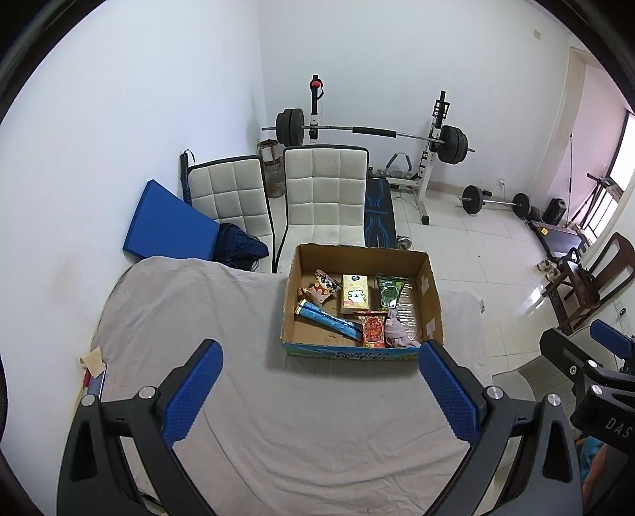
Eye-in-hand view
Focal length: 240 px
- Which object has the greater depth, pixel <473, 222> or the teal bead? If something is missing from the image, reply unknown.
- unknown
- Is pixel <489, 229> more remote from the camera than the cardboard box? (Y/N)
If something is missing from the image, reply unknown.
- Y
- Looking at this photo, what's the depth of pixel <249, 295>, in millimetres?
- It's about 667 millimeters away.
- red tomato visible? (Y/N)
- N
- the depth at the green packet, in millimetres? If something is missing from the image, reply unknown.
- The camera is 600 millimeters from the green packet.
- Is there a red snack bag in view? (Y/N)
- Y
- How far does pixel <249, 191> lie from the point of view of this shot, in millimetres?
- It's about 1108 millimeters away.
